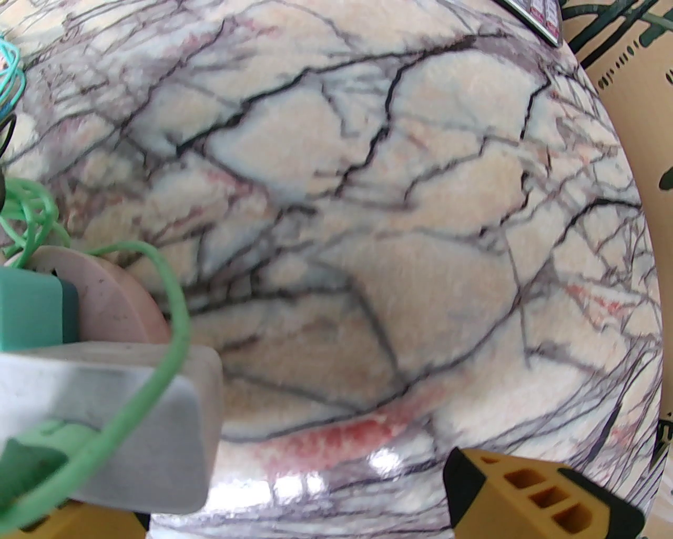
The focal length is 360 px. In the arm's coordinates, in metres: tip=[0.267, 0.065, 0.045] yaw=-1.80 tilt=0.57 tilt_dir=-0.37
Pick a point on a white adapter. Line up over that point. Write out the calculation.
White adapter: at (160, 470)
Going straight down, the gripper lands at: (298, 402)
Offset right in the image ≈ -0.032 m
Offset up in the image ≈ 0.010 m (measured parallel to the ground, though from here the point appears below the landing spot)
Image right, in the arm's axes = (cos(yaw), sin(yaw)) = (cos(-1.80), sin(-1.80)) = (-0.227, -0.974)
Image up, in the arm's axes = (-sin(yaw), cos(yaw)) = (0.974, -0.227)
Move = offset right · image right + offset up · image up = -0.032 · (-0.227, -0.974) + 0.010 · (0.974, -0.227) = (0.017, 0.029) m
Goal = tip + move = (0.267, 0.065) + (0.017, 0.029) = (0.284, 0.094) m
Length of the move = √(0.017² + 0.029²) = 0.034 m
Lined up already (within 0.02 m)? 0.034 ≥ 0.02, so no
